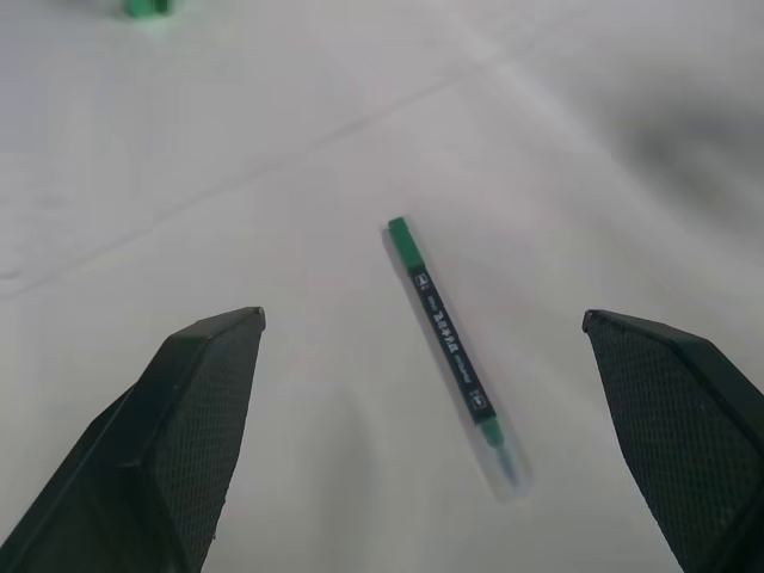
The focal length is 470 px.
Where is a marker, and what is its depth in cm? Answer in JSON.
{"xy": [481, 411], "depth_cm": 20.2}
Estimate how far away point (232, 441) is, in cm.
8.3
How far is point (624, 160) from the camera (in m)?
0.255
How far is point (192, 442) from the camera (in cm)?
6.6
